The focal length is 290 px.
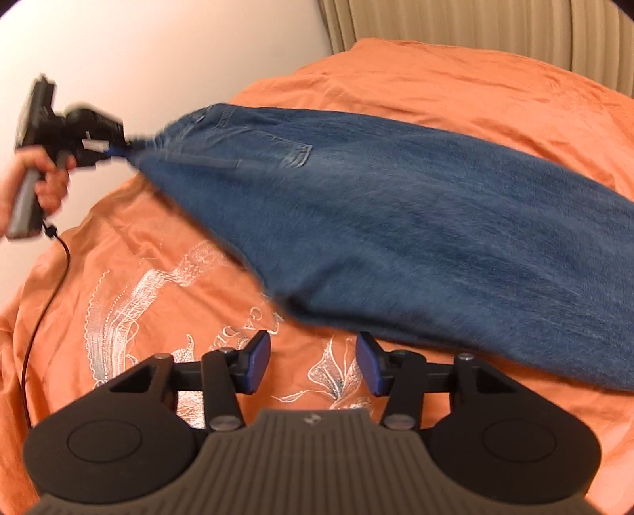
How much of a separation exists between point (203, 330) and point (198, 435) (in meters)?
0.138

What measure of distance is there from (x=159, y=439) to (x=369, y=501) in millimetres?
42

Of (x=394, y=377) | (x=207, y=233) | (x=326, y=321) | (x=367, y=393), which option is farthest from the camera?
(x=207, y=233)

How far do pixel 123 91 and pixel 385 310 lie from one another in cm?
105.8

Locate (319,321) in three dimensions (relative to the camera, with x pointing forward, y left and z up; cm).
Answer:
(17.0, -0.1, -3.1)

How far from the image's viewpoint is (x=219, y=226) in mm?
231

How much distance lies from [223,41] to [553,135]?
122.2 centimetres

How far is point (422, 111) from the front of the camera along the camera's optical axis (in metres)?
0.315

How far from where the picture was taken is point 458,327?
0.471 ft

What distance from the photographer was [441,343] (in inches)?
5.81

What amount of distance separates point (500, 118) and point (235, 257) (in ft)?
1.217

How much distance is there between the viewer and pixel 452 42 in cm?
106.0

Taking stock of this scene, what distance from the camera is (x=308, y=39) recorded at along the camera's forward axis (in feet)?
4.177

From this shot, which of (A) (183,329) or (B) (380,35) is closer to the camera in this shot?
(A) (183,329)

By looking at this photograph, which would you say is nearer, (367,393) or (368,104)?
(367,393)

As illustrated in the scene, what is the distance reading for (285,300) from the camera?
177 mm

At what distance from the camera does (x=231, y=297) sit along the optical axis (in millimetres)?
195

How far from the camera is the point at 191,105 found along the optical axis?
3.054 ft

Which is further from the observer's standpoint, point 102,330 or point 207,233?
point 207,233

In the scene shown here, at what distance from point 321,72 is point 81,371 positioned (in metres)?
0.677

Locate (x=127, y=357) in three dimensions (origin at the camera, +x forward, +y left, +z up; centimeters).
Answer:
(17.0, 13.5, -6.3)

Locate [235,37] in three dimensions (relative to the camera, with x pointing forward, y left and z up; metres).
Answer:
(0.944, 0.355, 0.998)

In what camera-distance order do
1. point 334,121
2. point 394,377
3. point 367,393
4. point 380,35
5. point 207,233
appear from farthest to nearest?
point 380,35 → point 334,121 → point 207,233 → point 367,393 → point 394,377
